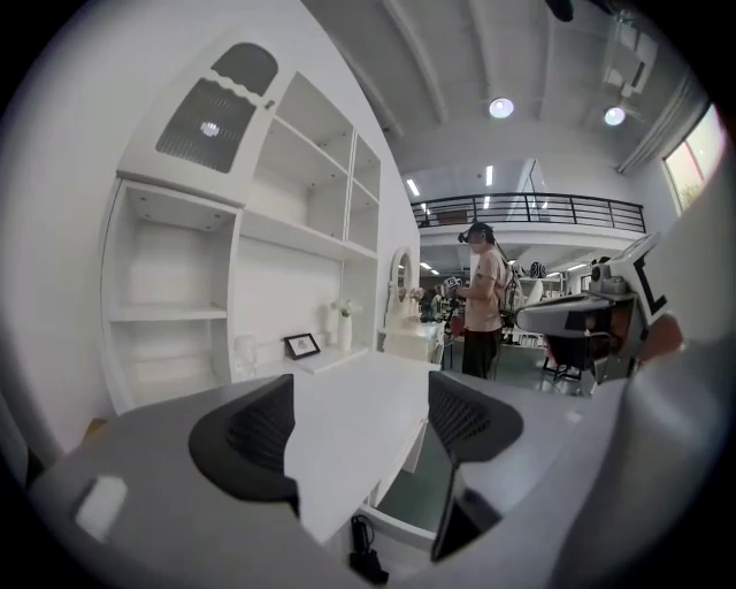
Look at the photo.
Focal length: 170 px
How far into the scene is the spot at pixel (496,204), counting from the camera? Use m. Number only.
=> 3.60
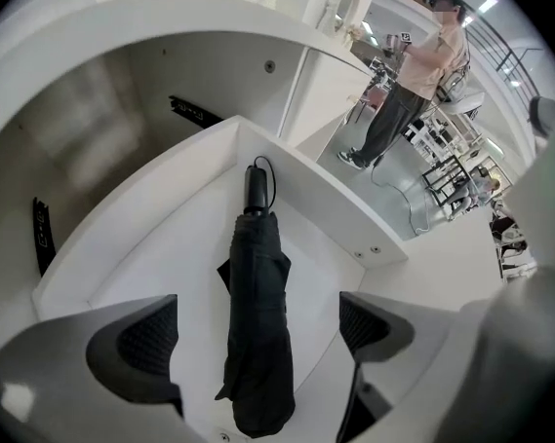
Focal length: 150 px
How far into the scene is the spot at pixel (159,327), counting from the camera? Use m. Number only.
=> 0.06
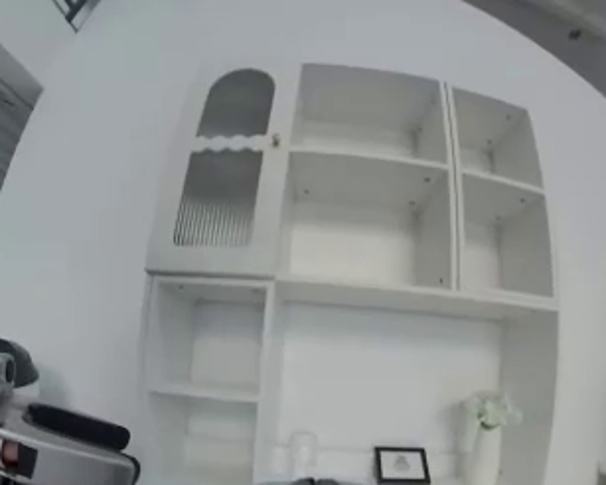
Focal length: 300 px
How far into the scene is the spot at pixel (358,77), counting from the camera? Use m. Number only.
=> 0.86
